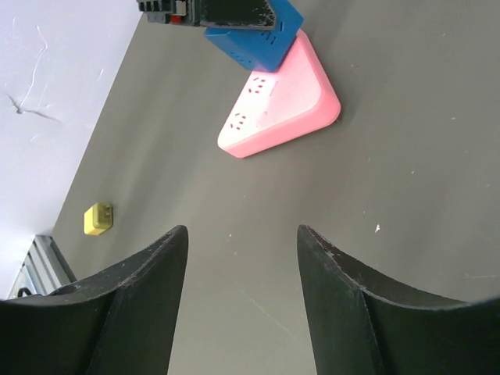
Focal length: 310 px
In a depth image where larger numbers mean farther from the camera, which would have the larger value, the blue cube at 259,50 or the yellow charger block at 98,219?
The yellow charger block.
Which side of the pink socket strip, right or left as the camera sees it, would you poke so that it slides closer to the yellow charger block at 98,219?
Right.
If a photographer sorted just the yellow charger block at 98,219 and the pink socket strip into near and far layers, would the pink socket strip go in the foreground or the background?
The foreground.
Reading across the image the way English is read, which one comes later, the yellow charger block at 98,219 or the blue cube at 259,50?
The blue cube.
